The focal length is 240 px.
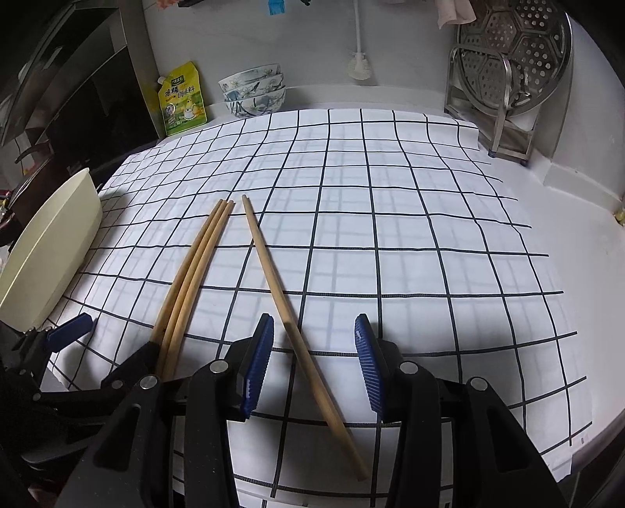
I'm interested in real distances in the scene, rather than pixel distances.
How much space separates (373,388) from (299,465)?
6.0 cm

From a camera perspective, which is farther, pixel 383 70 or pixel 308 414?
pixel 383 70

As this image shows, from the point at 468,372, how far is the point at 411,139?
0.286m

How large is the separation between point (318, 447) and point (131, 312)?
169 mm

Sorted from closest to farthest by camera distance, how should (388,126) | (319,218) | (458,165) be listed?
1. (319,218)
2. (458,165)
3. (388,126)

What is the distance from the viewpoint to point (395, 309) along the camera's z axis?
0.444ft

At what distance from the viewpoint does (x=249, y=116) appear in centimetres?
34.8

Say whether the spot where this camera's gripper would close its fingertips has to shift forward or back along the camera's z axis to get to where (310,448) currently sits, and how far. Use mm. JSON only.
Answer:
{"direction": "back", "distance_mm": 37}

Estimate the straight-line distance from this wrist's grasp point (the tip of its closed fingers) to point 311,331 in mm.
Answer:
5

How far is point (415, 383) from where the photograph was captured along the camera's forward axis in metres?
0.066

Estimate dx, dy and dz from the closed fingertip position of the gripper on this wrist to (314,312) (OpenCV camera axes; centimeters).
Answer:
(-0.1, -1.0, 1.2)

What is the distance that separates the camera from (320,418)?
0.102 meters

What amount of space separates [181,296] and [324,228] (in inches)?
4.64

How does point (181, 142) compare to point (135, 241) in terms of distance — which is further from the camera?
point (181, 142)

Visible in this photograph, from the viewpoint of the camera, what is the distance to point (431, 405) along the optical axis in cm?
5.6

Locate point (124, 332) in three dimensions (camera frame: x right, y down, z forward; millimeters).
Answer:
(-149, 52, 140)

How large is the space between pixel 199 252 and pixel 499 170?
349 millimetres

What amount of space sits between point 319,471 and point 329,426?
0.025 metres

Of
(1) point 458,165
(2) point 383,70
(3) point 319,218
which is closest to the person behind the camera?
(3) point 319,218

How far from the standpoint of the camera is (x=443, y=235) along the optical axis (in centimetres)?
16.6

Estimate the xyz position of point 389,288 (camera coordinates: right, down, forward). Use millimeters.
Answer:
(47, 14, 145)

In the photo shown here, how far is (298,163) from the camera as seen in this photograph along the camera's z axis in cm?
25.0

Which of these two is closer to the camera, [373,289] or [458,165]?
[373,289]

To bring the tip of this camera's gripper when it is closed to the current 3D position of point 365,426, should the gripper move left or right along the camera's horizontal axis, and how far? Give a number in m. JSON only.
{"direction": "right", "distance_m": 0.024}

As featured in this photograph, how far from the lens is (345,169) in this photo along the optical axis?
9.18 inches

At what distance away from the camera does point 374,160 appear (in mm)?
240

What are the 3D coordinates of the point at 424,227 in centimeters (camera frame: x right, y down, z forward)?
(8.7, -3.1, 17.3)
